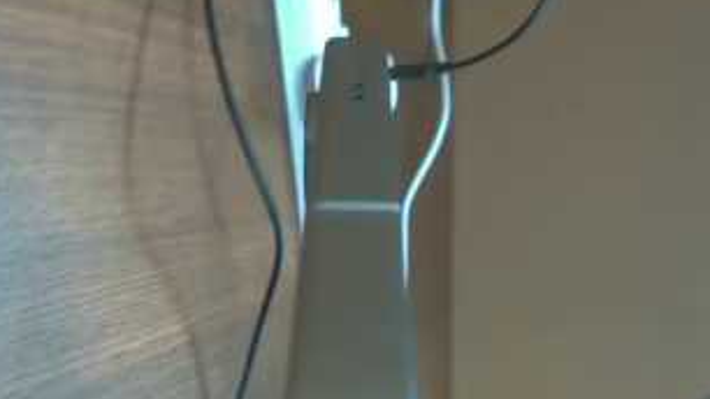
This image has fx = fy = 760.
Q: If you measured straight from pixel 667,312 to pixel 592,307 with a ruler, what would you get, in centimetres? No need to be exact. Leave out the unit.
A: 8
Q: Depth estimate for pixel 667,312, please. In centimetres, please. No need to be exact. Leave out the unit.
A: 85
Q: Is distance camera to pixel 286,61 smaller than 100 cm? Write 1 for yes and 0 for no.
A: 1
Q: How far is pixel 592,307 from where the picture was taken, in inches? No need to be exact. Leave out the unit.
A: 34
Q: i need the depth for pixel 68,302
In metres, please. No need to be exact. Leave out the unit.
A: 0.28
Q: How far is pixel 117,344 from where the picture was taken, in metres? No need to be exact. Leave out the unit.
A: 0.31
